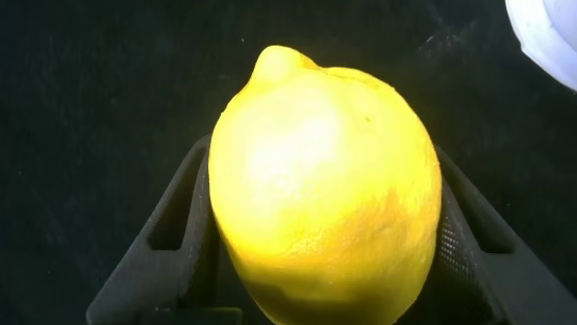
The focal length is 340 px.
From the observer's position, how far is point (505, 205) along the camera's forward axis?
4.77 inches

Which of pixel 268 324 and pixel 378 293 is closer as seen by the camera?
pixel 378 293

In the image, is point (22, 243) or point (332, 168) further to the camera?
point (22, 243)

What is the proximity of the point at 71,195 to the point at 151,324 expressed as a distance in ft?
0.32

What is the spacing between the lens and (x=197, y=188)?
0.10 m

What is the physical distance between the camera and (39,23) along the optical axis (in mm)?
132

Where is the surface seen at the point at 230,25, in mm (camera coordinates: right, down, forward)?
(-21, -51, 124)

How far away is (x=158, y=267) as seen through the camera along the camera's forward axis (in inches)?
3.21

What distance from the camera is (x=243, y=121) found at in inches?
3.39

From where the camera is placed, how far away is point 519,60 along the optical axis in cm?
11.5

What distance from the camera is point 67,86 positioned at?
0.441ft

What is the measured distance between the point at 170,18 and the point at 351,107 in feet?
0.28

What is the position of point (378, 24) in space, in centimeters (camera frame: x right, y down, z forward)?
(3.2, -4.9, 11.9)

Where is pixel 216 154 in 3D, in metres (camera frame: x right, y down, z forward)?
(-0.020, -0.002, 0.091)

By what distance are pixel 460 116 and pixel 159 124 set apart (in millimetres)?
112

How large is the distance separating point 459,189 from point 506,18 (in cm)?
6.2

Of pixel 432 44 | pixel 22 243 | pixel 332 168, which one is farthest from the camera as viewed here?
pixel 22 243

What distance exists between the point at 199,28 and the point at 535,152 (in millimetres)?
130

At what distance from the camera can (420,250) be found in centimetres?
9.1

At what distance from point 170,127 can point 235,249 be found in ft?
0.21

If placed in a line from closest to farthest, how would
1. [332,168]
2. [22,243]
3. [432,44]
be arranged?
[332,168]
[432,44]
[22,243]

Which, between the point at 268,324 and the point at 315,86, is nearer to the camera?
the point at 315,86

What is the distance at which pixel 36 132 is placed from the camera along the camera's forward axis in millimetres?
138
